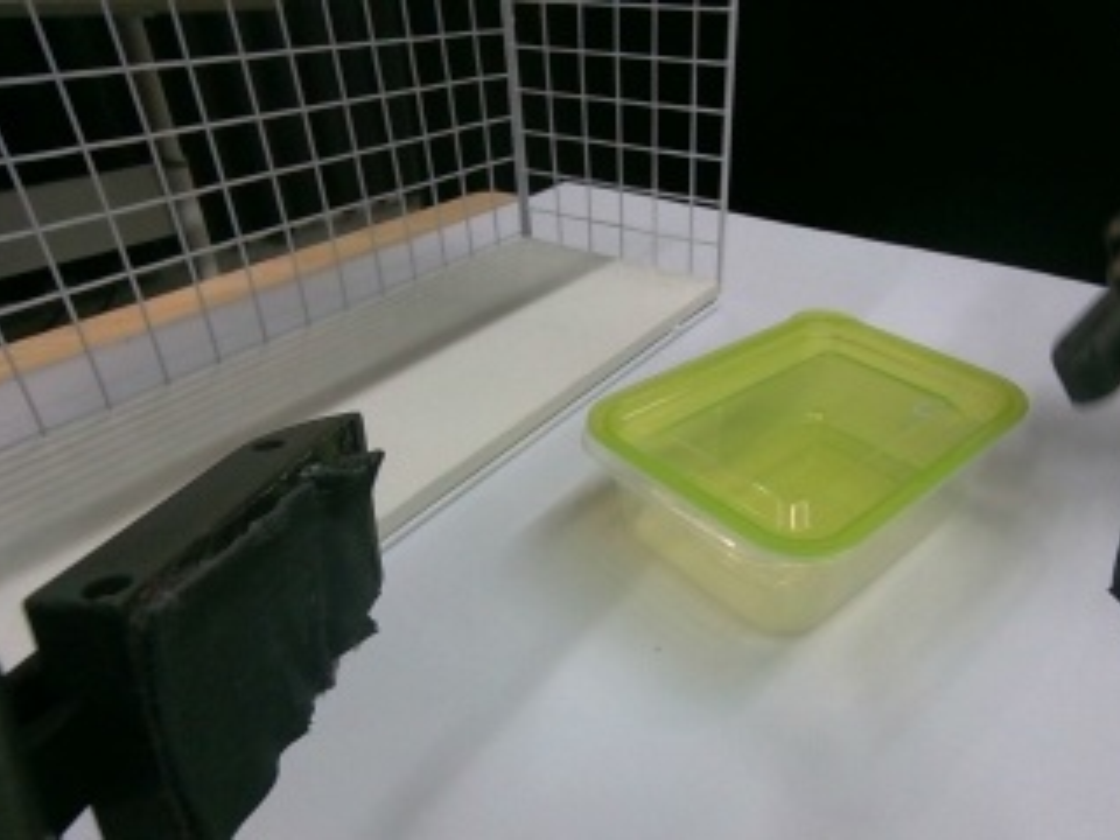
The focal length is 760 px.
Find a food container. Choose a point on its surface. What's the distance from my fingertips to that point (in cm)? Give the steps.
Where the fingertips would meet: pixel (740, 471), depth: about 11.4 cm
Food container: pixel (782, 453), depth: about 34.2 cm
Forward = object depth - fingertip depth = 34.2 - 11.4 = 22.8 cm
Right of the fingertips: about 3.8 cm
Down from the fingertips: about 0.7 cm
Total distance = sqrt(forward^2 + right^2 + down^2) = sqrt(22.8^2 + 3.8^2 + 0.7^2) = 23.1 cm
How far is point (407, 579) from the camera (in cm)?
27.0
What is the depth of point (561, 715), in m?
0.224
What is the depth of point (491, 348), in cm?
39.3
